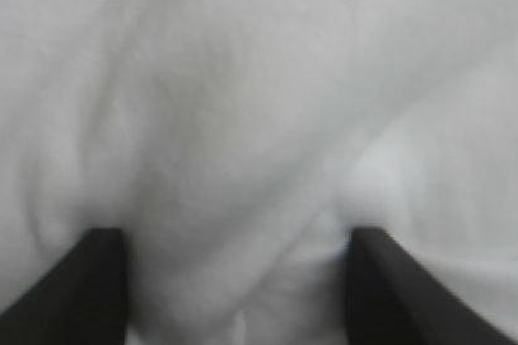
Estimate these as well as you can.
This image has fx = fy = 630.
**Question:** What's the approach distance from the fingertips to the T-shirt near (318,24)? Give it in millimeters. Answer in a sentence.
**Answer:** The axial distance from the jaws to the T-shirt near (318,24) is 9mm.

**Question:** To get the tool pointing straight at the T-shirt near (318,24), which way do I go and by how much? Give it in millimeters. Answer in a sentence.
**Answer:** The sideways and vertical offset from the gripper's axis to the T-shirt near (318,24) is 13mm right and 46mm up.

